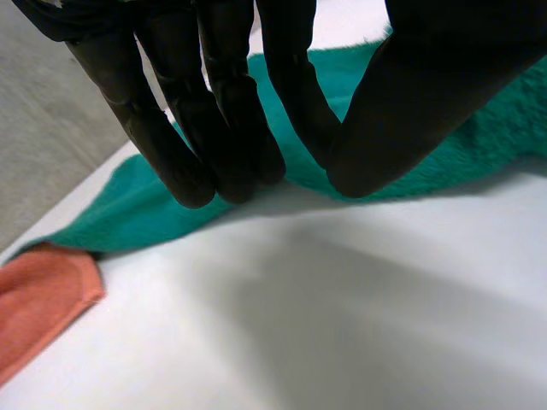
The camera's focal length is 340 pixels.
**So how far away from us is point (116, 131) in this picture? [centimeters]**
61.4

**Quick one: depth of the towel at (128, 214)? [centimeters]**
27.8

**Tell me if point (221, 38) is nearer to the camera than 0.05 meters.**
no

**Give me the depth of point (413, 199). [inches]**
6.8

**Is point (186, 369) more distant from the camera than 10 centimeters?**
yes

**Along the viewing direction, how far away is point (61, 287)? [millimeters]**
277

